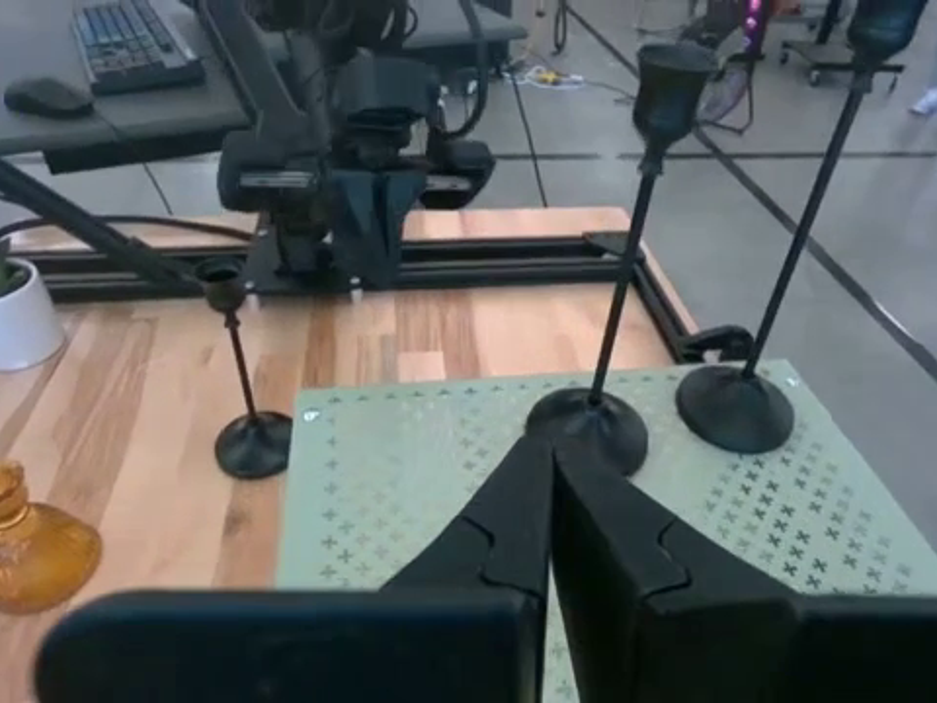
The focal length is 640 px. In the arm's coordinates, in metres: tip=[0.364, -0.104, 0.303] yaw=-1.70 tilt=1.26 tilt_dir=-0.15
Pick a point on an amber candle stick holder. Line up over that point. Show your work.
Amber candle stick holder: pixel (40, 545)
Going straight down, the gripper lands: below the image
Offset right in the image ~ -0.278 m
Offset up in the image ~ 0.163 m
Image right, in the arm's axes = (cos(yaw), sin(yaw)) = (cos(-1.70), sin(-1.70)) = (-0.129, -0.992)
Image up, in the arm's axes = (-sin(yaw), cos(yaw)) = (0.992, -0.129)
Move = offset right * image right + offset up * image up = -0.278 * (-0.129, -0.992) + 0.163 * (0.992, -0.129) = (0.198, 0.255) m
Goal = tip + move = (0.364, -0.104) + (0.198, 0.255) = (0.562, 0.151) m
Length of the move = sqrt(0.198**2 + 0.255**2) = 0.323 m
Lined up before moving (within 0.02 m)? 0.323 >= 0.02, so no
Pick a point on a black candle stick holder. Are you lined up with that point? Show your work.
Black candle stick holder: pixel (256, 438)
Going straight down, the gripper lands: below the image
Offset right in the image ~ -0.176 m
Offset up in the image ~ 0.279 m
Image right, in the arm's axes = (cos(yaw), sin(yaw)) = (cos(-1.70), sin(-1.70)) = (-0.129, -0.992)
Image up, in the arm's axes = (-sin(yaw), cos(yaw)) = (0.992, -0.129)
Move = offset right * image right + offset up * image up = -0.176 * (-0.129, -0.992) + 0.279 * (0.992, -0.129) = (0.299, 0.139) m
Goal = tip + move = (0.364, -0.104) + (0.299, 0.139) = (0.663, 0.035) m
Length of the move = sqrt(0.299**2 + 0.139**2) = 0.330 m
Lined up (within 0.02 m)? 0.330 >= 0.02, so no
